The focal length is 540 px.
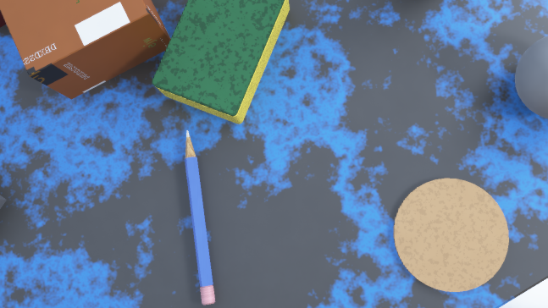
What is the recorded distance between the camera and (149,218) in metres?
0.456

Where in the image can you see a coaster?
(451,234)

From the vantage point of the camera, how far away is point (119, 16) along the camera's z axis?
0.408m

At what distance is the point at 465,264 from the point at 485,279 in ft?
0.061

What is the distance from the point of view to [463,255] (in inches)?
16.78

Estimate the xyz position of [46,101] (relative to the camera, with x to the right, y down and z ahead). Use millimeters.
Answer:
(-202, -46, 480)

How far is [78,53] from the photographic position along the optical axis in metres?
0.411

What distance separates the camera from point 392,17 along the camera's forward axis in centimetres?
46.4

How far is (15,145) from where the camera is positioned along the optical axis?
18.73 inches

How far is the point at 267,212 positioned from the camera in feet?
1.471

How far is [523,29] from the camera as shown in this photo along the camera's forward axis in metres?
0.453

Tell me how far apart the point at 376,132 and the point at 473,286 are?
14.3cm

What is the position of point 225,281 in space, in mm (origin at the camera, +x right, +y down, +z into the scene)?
(-39, 104, 443)
